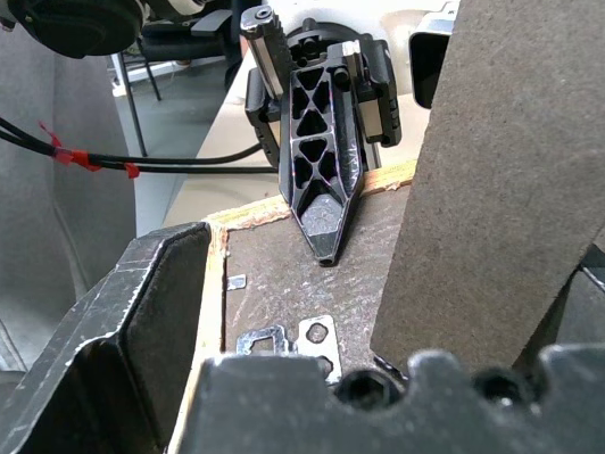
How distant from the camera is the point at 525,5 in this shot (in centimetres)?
6.7

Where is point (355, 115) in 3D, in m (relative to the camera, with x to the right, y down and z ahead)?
(0.019, -0.040, 0.161)

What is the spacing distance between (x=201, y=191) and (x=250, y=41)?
0.21 m

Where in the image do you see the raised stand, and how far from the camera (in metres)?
(529, 157), 0.074 metres

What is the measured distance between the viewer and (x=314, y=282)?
0.13 metres

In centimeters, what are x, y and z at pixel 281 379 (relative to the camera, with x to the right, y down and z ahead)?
(-0.2, 1.7, 4.9)

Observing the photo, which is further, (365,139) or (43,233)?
(43,233)

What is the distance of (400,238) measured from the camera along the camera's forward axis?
90 millimetres

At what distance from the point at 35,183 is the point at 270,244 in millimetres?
281

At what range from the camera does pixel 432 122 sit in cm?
8.1

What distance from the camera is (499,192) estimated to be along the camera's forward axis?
74 millimetres

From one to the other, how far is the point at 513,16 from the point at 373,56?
0.349 ft

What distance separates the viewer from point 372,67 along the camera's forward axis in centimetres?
16.8

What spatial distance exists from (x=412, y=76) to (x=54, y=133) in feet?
0.98

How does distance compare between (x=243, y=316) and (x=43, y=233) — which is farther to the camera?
(x=43, y=233)

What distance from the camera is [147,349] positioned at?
66 mm

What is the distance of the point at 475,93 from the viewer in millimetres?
74

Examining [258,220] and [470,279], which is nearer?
[470,279]
